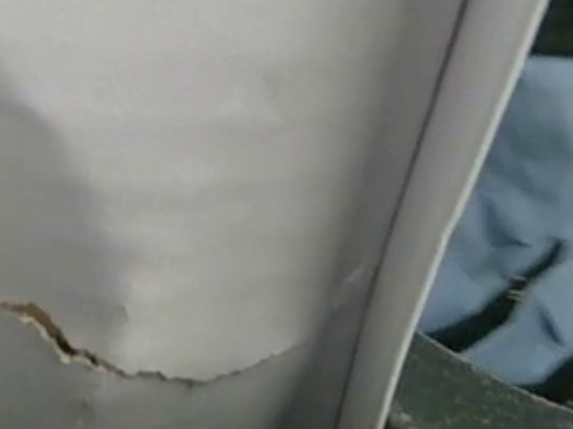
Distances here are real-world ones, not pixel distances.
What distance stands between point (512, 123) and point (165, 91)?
534mm

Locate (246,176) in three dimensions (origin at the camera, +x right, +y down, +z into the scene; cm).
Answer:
(-0.4, -0.3, 7.6)

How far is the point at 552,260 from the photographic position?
65.1cm

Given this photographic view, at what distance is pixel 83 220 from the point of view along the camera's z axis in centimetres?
7.6

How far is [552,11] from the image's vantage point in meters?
0.397

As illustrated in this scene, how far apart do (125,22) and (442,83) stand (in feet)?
0.085

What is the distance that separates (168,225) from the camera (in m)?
0.077

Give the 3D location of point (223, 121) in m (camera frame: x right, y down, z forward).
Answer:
(-0.005, -0.007, 0.073)

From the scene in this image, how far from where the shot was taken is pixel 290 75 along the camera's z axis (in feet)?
0.235

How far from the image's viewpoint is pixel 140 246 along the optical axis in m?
0.078

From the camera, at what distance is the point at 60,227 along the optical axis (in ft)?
0.251

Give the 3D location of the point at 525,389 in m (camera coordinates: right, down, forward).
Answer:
(0.023, 0.017, 0.096)

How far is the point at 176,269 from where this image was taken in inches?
3.16

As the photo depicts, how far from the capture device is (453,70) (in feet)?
0.242

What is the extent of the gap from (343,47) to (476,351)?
50 mm
